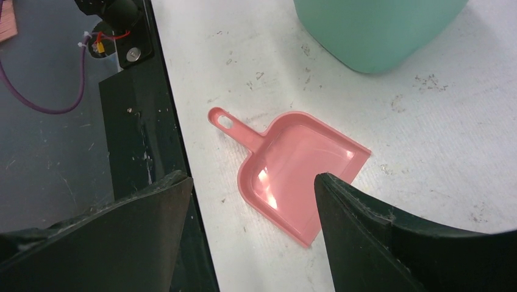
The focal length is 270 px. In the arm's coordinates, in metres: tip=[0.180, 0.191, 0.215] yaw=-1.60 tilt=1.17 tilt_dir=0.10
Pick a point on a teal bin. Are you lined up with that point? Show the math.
Teal bin: at (370, 31)
Where the gripper would land, going straight down: (298, 202)
Offset right in the picture ≈ 0.093 m
Offset up in the picture ≈ 0.162 m
Picture right, in the arm's axes = (cos(yaw), sin(yaw)) = (cos(-1.60), sin(-1.60)) = (-0.029, -1.000)
Picture up, in the arm's axes = (-sin(yaw), cos(yaw)) = (1.000, -0.029)
Move = offset right × picture right + offset up × picture up = 0.093 × (-0.029, -1.000) + 0.162 × (1.000, -0.029) = (0.159, -0.098) m
Goal = tip + move = (0.180, 0.191) + (0.159, -0.098) = (0.339, 0.093) m
Length of the move = √(0.159² + (-0.098)²) = 0.187 m
Lined up (within 0.02 m)? 0.187 ≥ 0.02, so no
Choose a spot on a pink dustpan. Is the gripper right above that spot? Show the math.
Pink dustpan: at (300, 149)
Where the gripper would land, going straight down: (298, 202)
Offset right in the picture ≈ 0.007 m
Offset up in the picture ≈ 0.070 m
Picture right, in the arm's axes = (cos(yaw), sin(yaw)) = (cos(-1.60), sin(-1.60)) = (-0.029, -1.000)
Picture up, in the arm's axes = (-sin(yaw), cos(yaw)) = (1.000, -0.029)
Move = offset right × picture right + offset up × picture up = 0.007 × (-0.029, -1.000) + 0.070 × (1.000, -0.029) = (0.070, -0.009) m
Goal = tip + move = (0.180, 0.191) + (0.070, -0.009) = (0.250, 0.182) m
Length of the move = √(0.070² + (-0.009)²) = 0.071 m
Lined up (within 0.02 m)? 0.071 ≥ 0.02, so no
